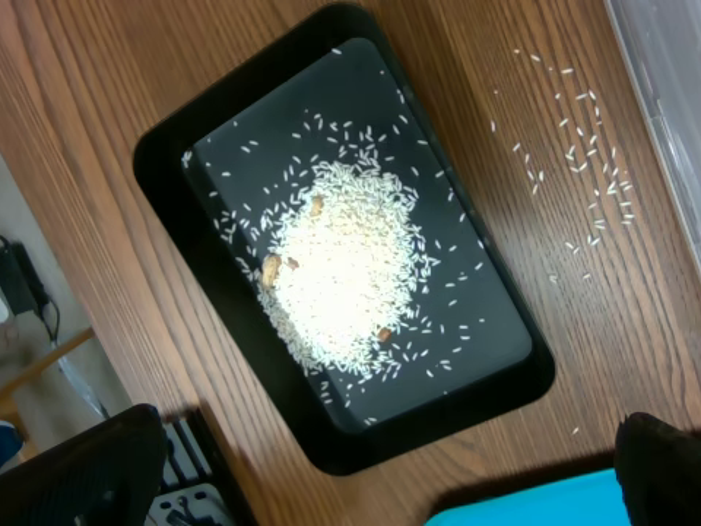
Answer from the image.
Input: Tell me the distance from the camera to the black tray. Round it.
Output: 31cm.
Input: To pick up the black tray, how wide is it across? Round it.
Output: 19cm.
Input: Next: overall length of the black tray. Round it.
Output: 29cm.
